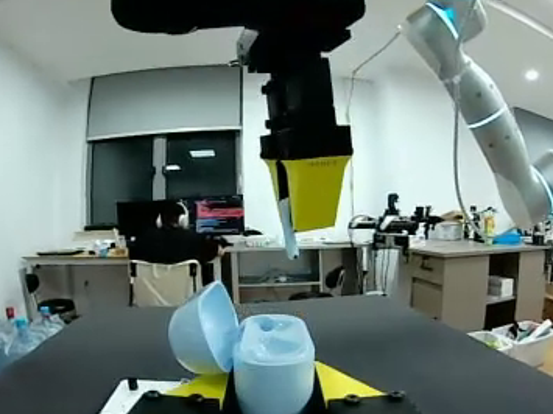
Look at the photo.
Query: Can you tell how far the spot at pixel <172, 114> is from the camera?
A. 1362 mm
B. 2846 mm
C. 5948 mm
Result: B. 2846 mm
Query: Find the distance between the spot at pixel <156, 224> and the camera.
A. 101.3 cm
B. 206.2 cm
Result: B. 206.2 cm
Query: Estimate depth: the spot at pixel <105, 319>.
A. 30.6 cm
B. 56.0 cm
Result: B. 56.0 cm
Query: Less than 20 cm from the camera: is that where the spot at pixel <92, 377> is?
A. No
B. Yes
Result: A. No
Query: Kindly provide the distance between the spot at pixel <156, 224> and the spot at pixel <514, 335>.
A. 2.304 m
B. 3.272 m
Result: A. 2.304 m
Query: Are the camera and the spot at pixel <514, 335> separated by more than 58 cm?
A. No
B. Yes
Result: B. Yes
